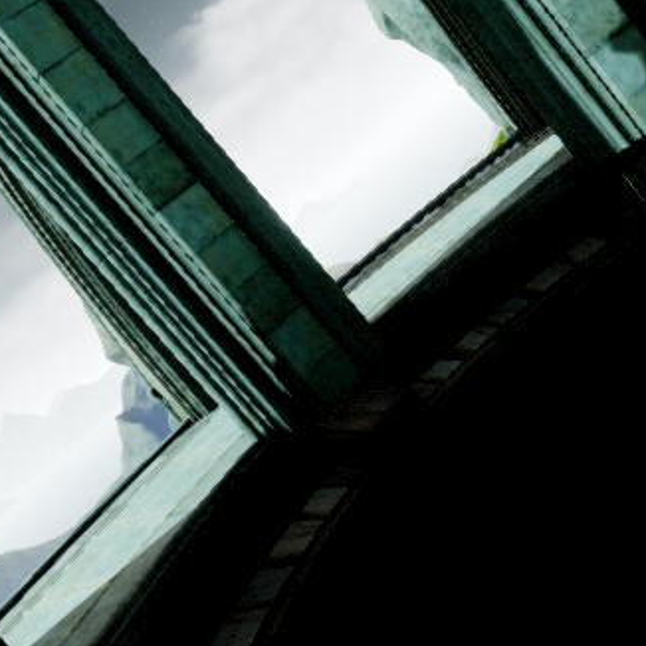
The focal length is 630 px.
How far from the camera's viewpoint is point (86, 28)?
15.0 ft

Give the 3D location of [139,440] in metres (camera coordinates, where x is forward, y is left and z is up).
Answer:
(64.57, 19.29, -12.44)

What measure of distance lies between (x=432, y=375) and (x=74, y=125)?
341 cm

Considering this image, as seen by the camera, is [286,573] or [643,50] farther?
[643,50]

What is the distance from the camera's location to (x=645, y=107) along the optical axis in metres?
4.92

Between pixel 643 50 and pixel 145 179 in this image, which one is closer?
pixel 145 179

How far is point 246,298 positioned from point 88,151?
157 centimetres

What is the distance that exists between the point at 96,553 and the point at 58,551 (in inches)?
58.3

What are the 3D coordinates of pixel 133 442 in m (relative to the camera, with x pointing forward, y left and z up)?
(65.30, 20.15, -12.80)

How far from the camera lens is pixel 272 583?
167 inches

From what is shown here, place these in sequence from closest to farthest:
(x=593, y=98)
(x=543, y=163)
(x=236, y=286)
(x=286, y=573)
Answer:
(x=286, y=573)
(x=236, y=286)
(x=593, y=98)
(x=543, y=163)

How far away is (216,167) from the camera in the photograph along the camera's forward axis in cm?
490

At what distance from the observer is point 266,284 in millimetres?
4688

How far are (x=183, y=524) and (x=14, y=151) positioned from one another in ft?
9.88

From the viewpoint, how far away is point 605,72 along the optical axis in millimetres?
4875

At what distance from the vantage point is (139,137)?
4463mm

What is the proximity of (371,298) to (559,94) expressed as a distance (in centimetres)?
269

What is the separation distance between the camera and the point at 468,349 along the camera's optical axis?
17.5 ft

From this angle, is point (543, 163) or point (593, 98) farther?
point (543, 163)

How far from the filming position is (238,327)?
4709 mm

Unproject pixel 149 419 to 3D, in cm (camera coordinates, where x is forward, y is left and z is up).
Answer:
(6588, 1861, -1035)

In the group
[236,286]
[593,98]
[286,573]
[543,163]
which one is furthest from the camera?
[543,163]

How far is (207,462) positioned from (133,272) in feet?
6.86
